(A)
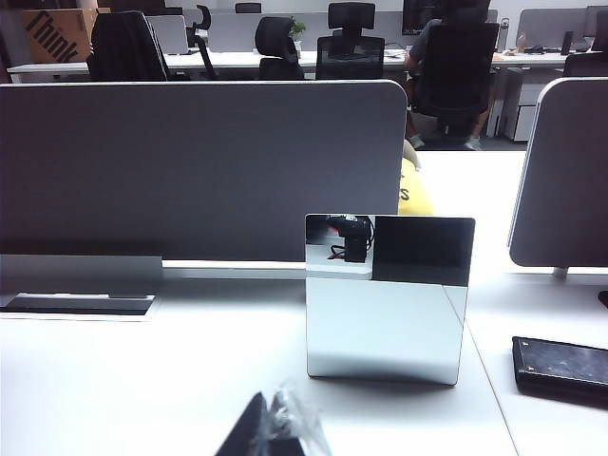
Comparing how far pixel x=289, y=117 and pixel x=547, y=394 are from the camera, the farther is pixel x=289, y=117.
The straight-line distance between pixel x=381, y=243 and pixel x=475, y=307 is 30 centimeters.
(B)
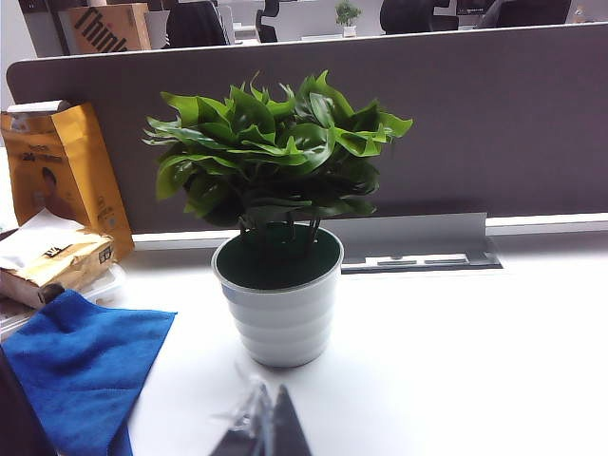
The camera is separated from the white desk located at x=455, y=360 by 53 centimeters.
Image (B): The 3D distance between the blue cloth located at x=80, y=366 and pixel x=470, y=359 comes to 48 centimeters.
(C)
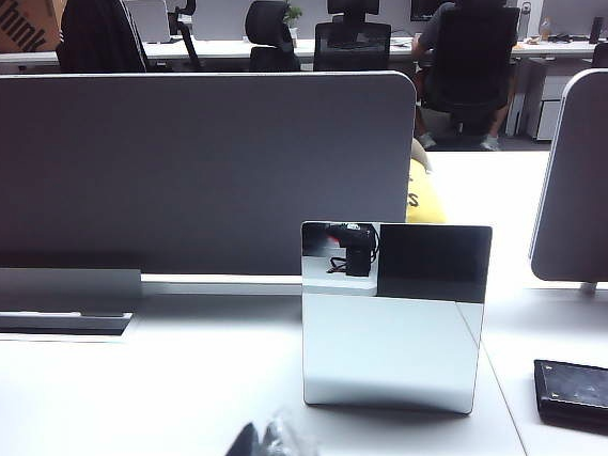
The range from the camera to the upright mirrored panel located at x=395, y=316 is 53 centimeters.
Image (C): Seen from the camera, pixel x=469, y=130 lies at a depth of 354 centimeters.
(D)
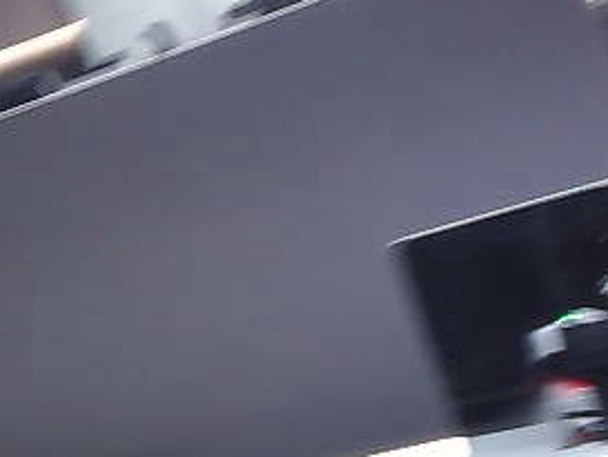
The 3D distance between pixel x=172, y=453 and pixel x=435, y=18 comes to 38 centimeters.
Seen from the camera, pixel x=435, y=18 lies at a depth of 66 centimeters.
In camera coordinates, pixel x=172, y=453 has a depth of 77 centimeters.
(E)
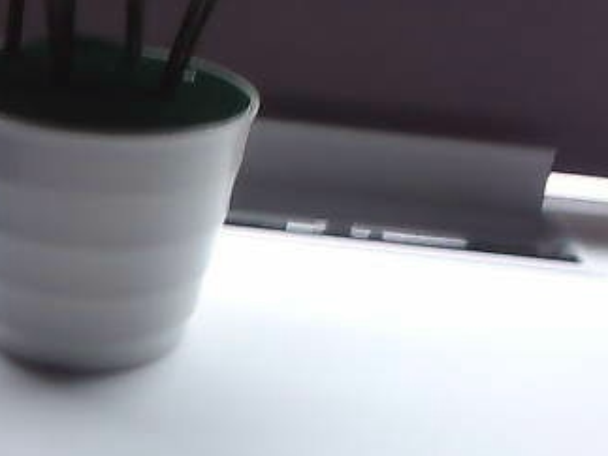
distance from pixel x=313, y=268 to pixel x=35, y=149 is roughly 25 centimeters
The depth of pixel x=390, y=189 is 70 centimeters.
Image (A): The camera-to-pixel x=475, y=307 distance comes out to 71 centimeters.
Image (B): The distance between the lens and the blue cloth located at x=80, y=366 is 54 centimeters.
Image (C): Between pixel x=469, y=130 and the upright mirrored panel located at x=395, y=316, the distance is 330 centimeters.
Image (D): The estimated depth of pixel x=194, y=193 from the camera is 71 centimeters.
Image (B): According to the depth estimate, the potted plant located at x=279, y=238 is 56 centimeters from the camera.
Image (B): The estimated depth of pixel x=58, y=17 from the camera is 377 centimeters.
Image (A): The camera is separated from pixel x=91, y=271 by 79 centimeters.
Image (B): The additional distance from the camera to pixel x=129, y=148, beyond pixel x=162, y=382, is 22 centimeters.
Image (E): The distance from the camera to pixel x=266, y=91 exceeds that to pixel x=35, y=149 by 36 centimeters.
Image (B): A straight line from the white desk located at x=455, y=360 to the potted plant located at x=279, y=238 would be 26 centimeters long.
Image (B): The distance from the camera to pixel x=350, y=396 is 49 centimeters.
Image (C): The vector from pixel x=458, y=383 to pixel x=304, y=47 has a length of 344 centimeters.
